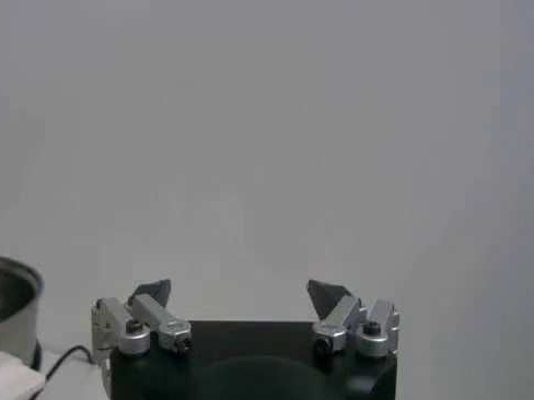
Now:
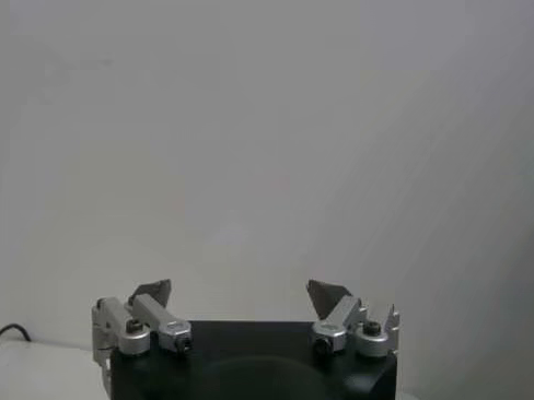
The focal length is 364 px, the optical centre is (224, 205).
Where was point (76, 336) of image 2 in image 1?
hidden
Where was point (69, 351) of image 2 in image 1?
hidden
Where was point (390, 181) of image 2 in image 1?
[516, 230]
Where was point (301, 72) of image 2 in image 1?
[409, 98]
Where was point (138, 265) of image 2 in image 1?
[209, 297]
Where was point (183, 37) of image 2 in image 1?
[274, 59]
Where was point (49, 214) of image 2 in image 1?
[123, 236]
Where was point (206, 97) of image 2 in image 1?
[296, 123]
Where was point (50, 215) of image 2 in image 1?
[124, 237]
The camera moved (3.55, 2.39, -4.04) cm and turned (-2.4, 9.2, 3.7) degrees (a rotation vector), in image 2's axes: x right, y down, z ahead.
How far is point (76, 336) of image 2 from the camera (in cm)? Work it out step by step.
In image 1: hidden, so can't triangulate
Depth ≈ 60.1 cm
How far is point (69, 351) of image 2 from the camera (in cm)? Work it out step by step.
In image 1: hidden, so can't triangulate
Depth ≈ 58.1 cm
